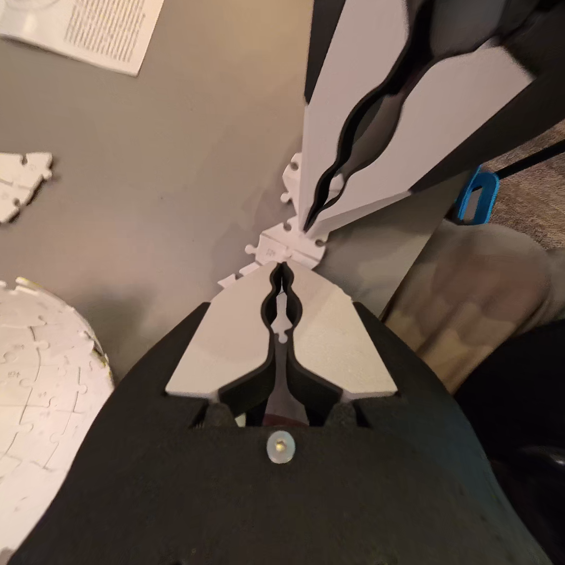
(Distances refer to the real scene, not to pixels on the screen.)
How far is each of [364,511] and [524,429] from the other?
0.123 metres

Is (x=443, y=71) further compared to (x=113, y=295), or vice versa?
(x=113, y=295)

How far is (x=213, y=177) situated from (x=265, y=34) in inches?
4.13

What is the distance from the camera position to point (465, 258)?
0.560ft

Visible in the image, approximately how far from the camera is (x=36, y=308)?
0.130 meters

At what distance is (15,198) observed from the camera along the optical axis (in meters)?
0.155

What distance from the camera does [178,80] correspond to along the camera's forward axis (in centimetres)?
16.0

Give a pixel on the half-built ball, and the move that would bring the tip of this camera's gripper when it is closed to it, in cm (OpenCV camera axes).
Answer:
(39,382), offset (-15.0, 7.2, 0.4)

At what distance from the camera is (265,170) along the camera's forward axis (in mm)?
157

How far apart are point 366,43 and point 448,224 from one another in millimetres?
173

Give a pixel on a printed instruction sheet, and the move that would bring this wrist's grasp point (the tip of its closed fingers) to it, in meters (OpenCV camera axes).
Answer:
(91, 33), offset (-0.130, -0.159, 0.019)

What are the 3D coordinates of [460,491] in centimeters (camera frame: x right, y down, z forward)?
(3.3, 3.8, 4.3)

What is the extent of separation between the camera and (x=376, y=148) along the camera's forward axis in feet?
0.514

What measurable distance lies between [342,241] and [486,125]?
0.086m

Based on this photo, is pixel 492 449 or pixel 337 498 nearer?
pixel 337 498

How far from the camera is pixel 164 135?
159 millimetres

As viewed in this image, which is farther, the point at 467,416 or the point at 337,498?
the point at 467,416

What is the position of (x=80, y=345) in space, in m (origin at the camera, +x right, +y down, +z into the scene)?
(-0.120, 0.037, 0.141)

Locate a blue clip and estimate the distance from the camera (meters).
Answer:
[477, 198], 0.587 meters

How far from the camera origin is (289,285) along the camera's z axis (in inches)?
4.33
